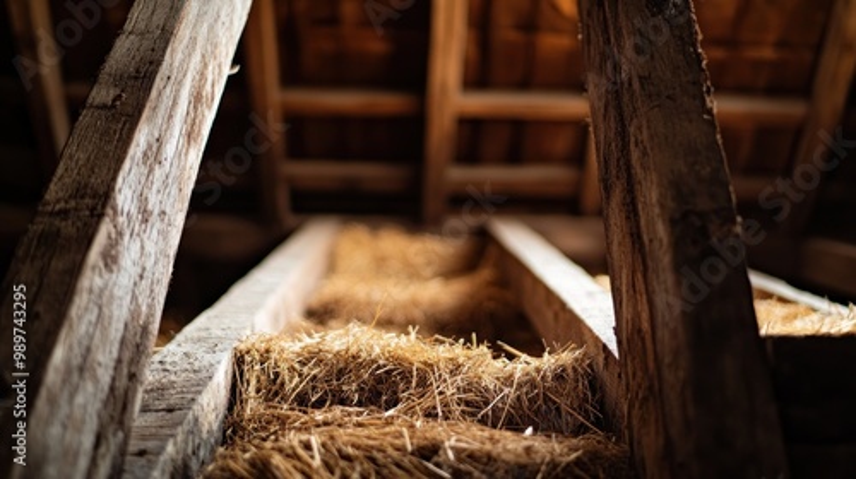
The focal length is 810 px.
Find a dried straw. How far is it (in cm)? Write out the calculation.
Location: (418, 378)
Edge pixels: (237, 365), (596, 399)
Span in the image = √((596 − 237)² + (399 − 365)²) = 361 px
Actual span ≈ 80.7 cm
Depth = focal length × actual span / span in the image = 810 × 80.7 / 361 = 181.1 cm
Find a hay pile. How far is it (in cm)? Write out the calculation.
Location: (413, 284)
Edge pixels: (329, 274), (512, 298)
Span in the image = √((512 − 329)² + (298 − 274)²) = 185 px
Actual span ≈ 64.9 cm
Depth = focal length × actual span / span in the image = 810 × 64.9 / 185 = 284.2 cm
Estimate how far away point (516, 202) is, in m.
3.73
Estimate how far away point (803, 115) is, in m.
3.30
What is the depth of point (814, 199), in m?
3.47
